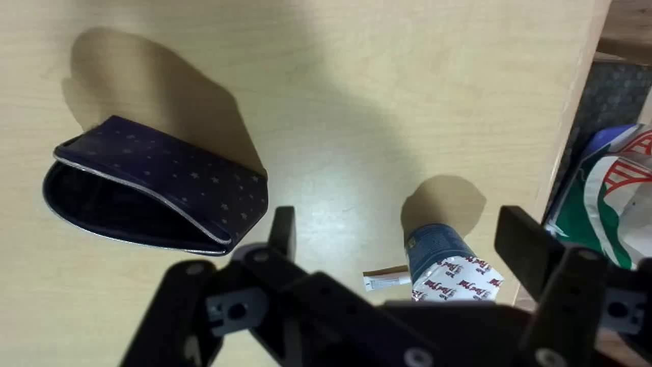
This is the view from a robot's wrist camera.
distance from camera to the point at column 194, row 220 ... 30 centimeters
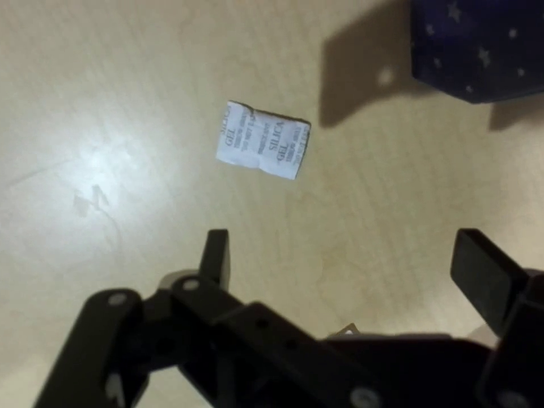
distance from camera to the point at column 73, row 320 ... 30 centimeters
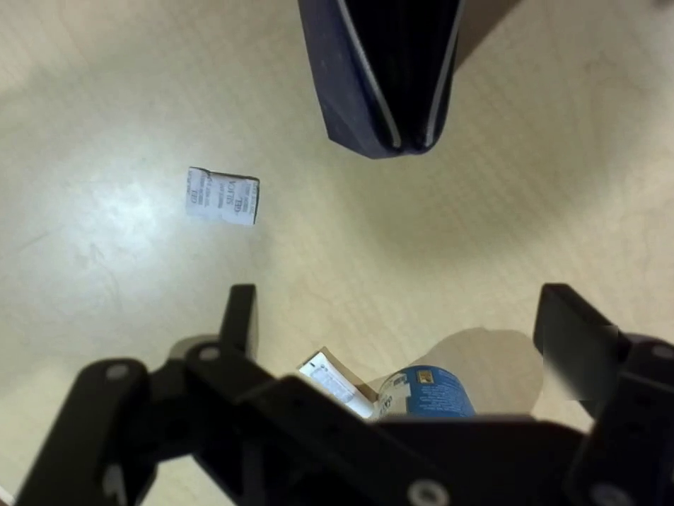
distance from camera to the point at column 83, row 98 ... 33 centimeters
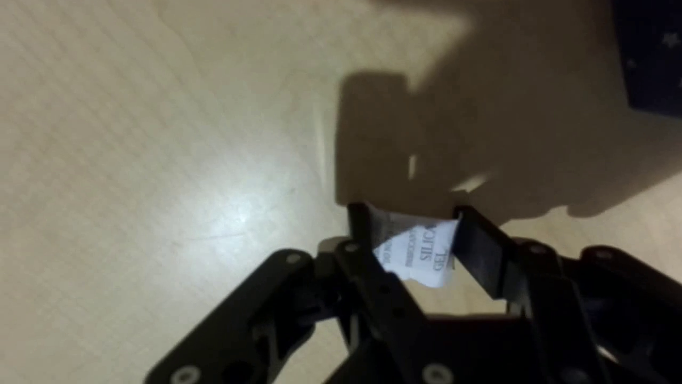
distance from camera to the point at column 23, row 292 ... 19 centimeters
